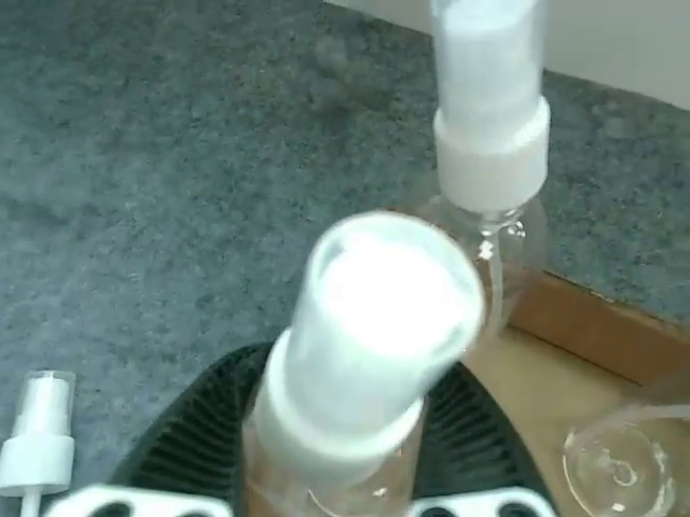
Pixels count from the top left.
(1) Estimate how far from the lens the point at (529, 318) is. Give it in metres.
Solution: Maybe 0.188 metres.
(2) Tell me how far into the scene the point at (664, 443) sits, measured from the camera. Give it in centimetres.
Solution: Around 17.7 centimetres.
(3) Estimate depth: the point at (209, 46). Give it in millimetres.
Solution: Roughly 282 millimetres.
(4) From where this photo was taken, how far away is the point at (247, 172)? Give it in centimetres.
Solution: 24.0 centimetres.
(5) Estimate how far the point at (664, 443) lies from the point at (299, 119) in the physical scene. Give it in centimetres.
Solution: Estimated: 21.6 centimetres.
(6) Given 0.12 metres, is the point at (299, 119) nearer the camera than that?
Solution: Nope
